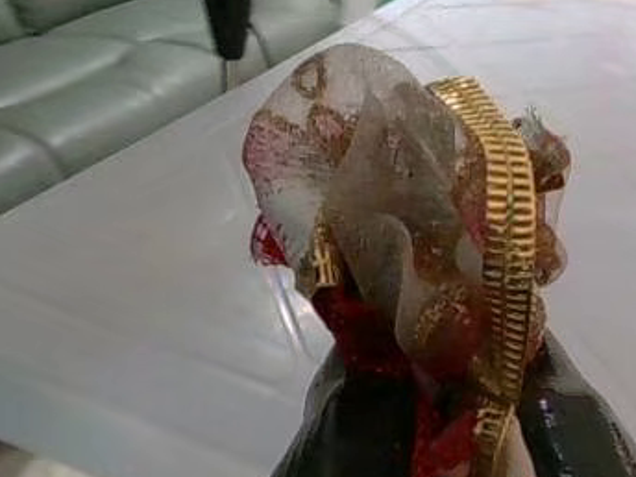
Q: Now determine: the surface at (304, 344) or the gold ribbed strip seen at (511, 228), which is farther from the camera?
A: the surface at (304, 344)
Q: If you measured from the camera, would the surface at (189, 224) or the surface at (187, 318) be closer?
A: the surface at (187, 318)
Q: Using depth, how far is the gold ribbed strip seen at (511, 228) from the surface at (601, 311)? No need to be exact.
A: roughly 25 cm
